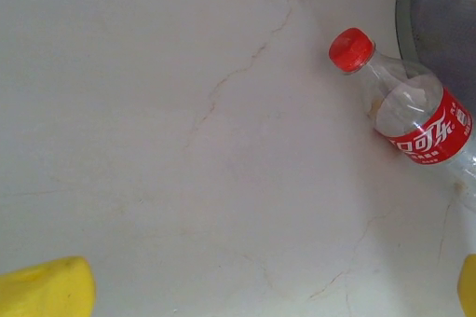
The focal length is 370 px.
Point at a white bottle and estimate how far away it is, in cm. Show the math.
Position in the image: (411, 108)
Endpoints: (399, 149), (452, 96)
Size in pixels = √((452 − 399)² + (149 − 96)²) = 75 px
Physical size ≈ 5.8 cm
Distance = focal length × physical size ÷ size in pixels = 370 × 5.8 ÷ 75 = 28.6 cm
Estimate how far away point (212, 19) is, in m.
0.25
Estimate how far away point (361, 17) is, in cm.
33.6
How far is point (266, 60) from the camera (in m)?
0.27
